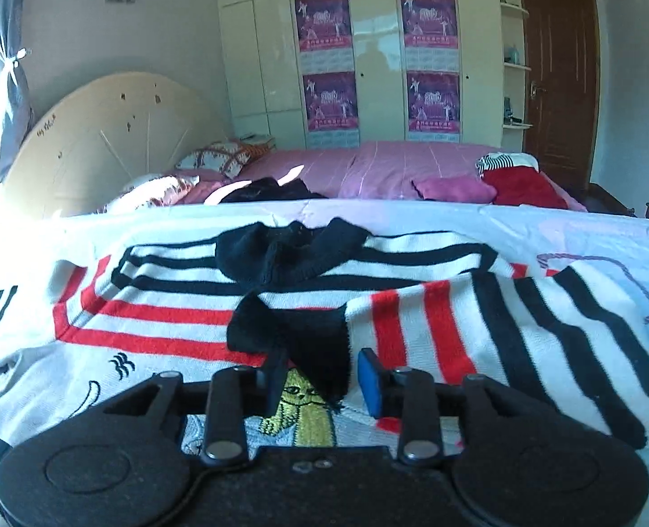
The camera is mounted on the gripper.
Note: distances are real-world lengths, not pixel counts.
Input: Distance between point (x=538, y=68) and point (x=138, y=243) please
Output: Roughly 317.2 cm in a straight line.
Input: What's the depth to point (x=138, y=243)?
Output: I'd estimate 37.9 cm.
Input: How far from the camera would you say point (x=93, y=138) is?
Output: It's 111.7 cm away.
Input: Find the distance between point (x=190, y=202) and point (x=93, y=138).
Output: Best guess: 55.2 cm.
Input: Which one is deeper in the image, point (x=538, y=68) or point (x=415, y=269)?
Output: My answer is point (x=538, y=68).
Input: point (x=473, y=41) or point (x=190, y=202) nearer to camera
Output: Point (x=190, y=202) is closer to the camera.
Input: Depth of point (x=229, y=290) from the viewer?
Output: 27.6 cm, roughly.
